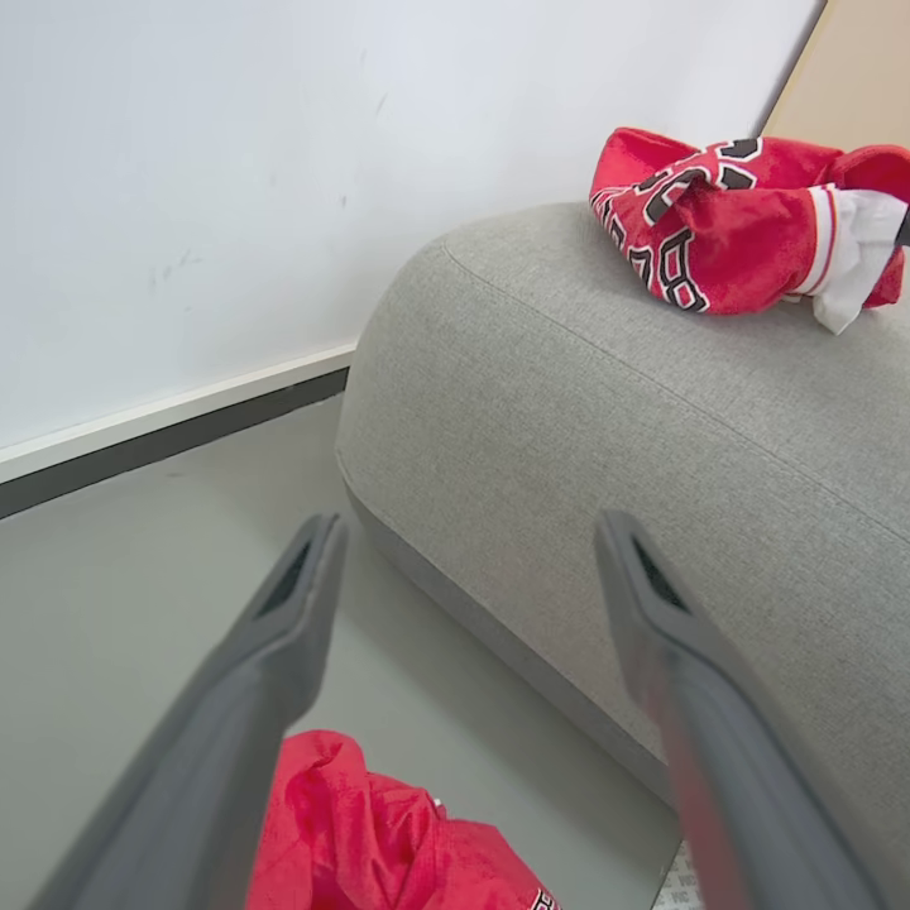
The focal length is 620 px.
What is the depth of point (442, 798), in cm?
47.6
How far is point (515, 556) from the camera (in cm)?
44.0
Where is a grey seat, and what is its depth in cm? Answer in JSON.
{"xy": [862, 475], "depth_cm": 33.8}
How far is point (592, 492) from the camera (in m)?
0.39
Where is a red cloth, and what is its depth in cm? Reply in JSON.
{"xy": [722, 212], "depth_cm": 35.5}
